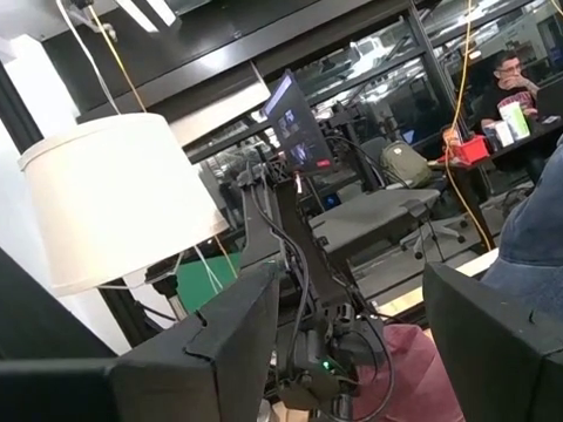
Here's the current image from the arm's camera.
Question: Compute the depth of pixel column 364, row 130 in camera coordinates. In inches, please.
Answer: 151.4 inches

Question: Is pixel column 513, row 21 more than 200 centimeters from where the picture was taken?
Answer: yes

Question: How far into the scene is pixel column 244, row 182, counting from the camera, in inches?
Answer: 21.9 inches

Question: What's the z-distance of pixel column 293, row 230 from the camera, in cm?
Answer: 59.5 centimeters

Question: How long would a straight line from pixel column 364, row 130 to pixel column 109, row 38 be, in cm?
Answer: 250.6 centimeters

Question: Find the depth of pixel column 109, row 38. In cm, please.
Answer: 356.6 centimeters

